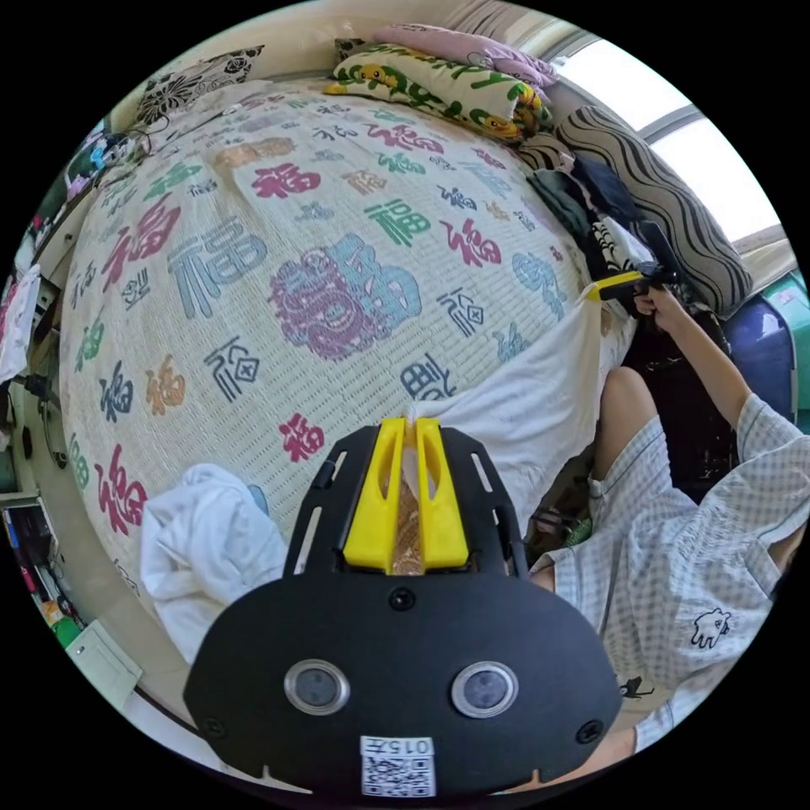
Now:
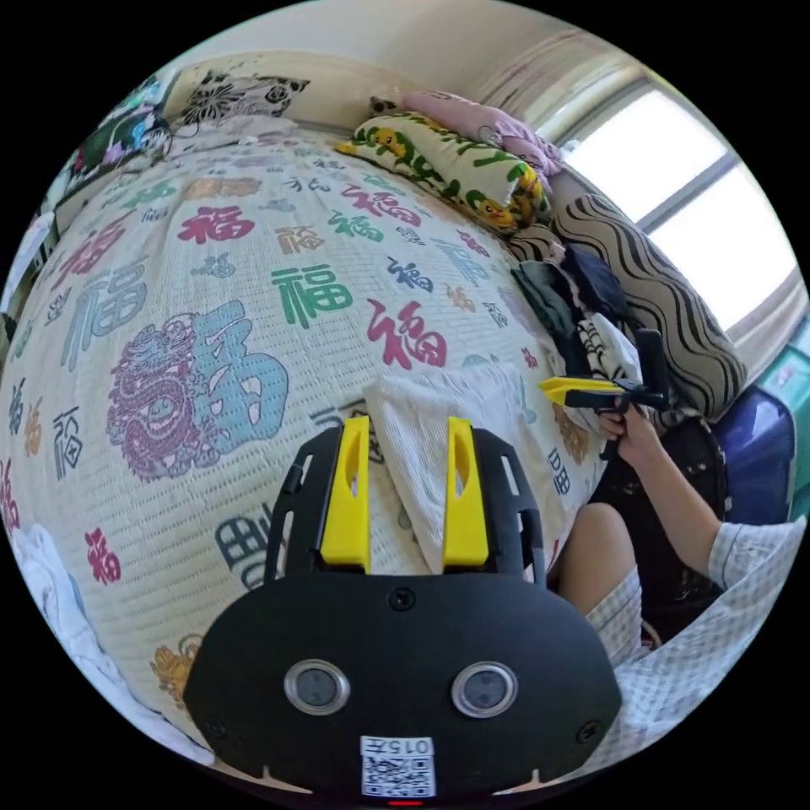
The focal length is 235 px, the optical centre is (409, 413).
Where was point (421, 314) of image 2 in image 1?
[476, 227]
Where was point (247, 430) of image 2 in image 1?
[403, 312]
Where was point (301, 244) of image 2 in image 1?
[370, 185]
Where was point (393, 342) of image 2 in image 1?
[466, 250]
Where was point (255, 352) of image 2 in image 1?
[386, 265]
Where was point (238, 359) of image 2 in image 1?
[377, 271]
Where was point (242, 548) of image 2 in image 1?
[419, 383]
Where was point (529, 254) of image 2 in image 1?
[540, 162]
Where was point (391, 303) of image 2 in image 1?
[455, 222]
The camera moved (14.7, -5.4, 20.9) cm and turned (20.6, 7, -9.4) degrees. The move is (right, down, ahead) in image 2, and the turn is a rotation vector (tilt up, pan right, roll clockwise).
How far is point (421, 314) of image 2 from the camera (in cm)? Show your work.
Same point in image 1: (476, 227)
Lens distortion: too large to triangulate
Depth ≈ 46.4 cm
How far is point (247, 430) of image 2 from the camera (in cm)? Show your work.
Same point in image 1: (403, 312)
Lens distortion: too large to triangulate
Depth ≈ 24.4 cm
